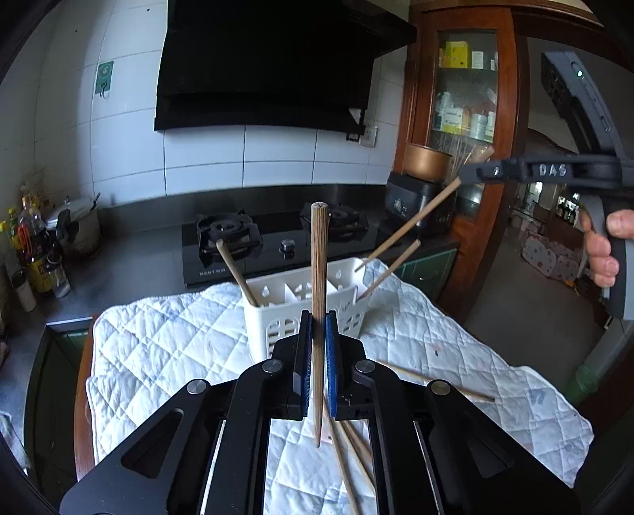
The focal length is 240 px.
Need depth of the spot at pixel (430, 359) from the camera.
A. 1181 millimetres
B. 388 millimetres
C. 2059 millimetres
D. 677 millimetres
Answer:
B. 388 millimetres
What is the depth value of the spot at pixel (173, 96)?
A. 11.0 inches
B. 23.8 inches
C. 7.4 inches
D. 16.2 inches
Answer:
B. 23.8 inches
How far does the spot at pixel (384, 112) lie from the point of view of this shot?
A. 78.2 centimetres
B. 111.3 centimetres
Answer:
B. 111.3 centimetres
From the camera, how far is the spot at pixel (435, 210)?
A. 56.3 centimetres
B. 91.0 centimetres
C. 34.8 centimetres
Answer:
B. 91.0 centimetres
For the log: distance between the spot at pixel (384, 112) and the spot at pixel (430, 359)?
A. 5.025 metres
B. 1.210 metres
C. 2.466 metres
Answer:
B. 1.210 metres
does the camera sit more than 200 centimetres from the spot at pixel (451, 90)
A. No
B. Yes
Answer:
A. No
